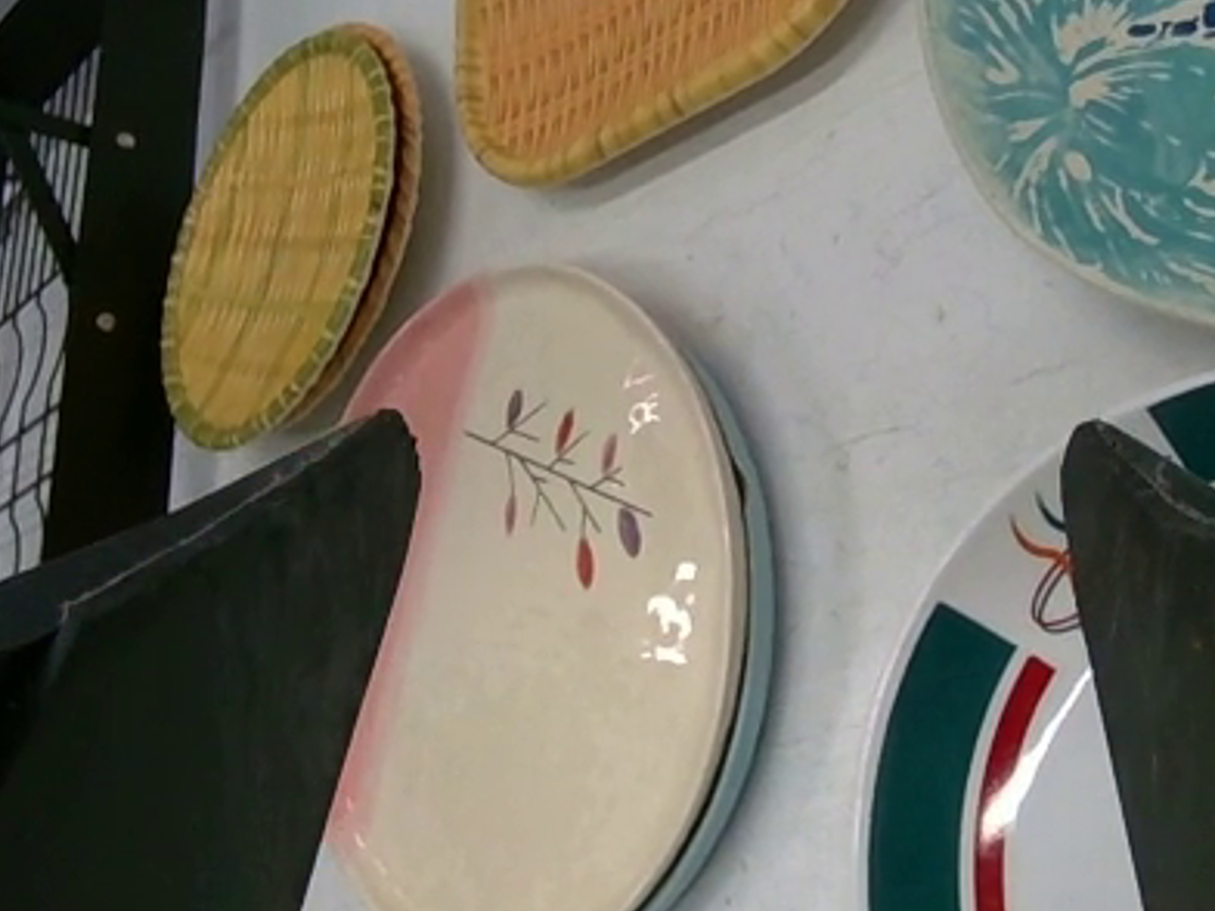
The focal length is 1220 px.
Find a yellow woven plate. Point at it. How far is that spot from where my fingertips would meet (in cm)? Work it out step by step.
Where the fingertips would meet: pixel (736, 451), depth: about 14.9 cm
Yellow woven plate: pixel (286, 212), depth: about 52.4 cm
Forward = object depth - fingertip depth = 52.4 - 14.9 = 37.5 cm
Right of the fingertips: about -21.1 cm
Down from the fingertips: about -6.1 cm
Distance = sqrt(forward^2 + right^2 + down^2) = sqrt(37.5^2 + (-21.1)^2 + (-6.1)^2) = 43.5 cm
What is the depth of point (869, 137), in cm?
34.3
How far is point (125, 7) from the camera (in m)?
0.606
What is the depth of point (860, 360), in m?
0.327
